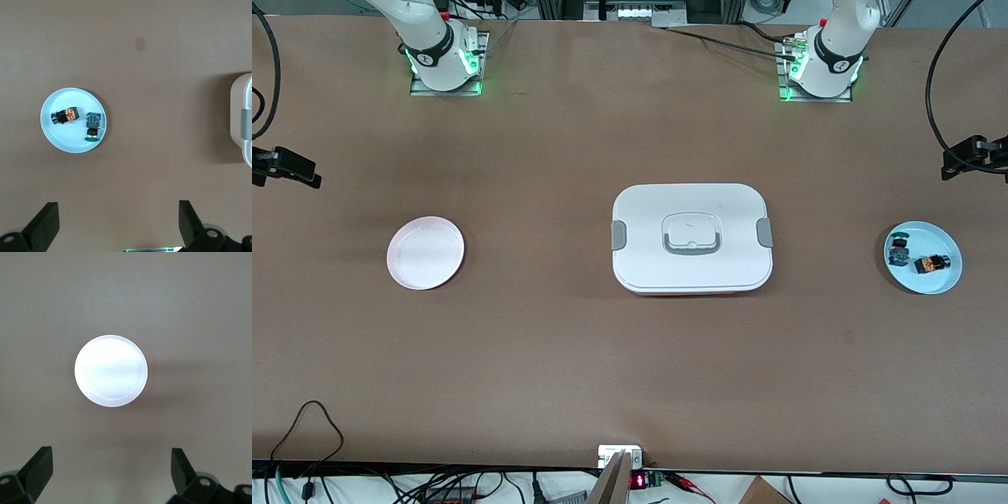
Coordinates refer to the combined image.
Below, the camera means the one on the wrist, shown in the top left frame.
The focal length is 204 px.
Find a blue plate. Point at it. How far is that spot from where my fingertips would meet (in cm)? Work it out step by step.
Where the fingertips would meet: at (120, 205), depth ≈ 16.4 cm
Blue plate: at (53, 132), depth ≈ 58.3 cm
Ahead = object depth - fingertip depth = 58.3 - 16.4 = 41.9 cm
Right of the fingertips ≈ -21.8 cm
Down from the fingertips ≈ -5.2 cm
Distance = √(ahead² + right² + down²) = √(41.9² + (-21.8)² + (-5.2)²) = 47.5 cm
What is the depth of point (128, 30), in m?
0.518
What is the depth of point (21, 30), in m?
0.526
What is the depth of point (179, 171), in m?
0.603
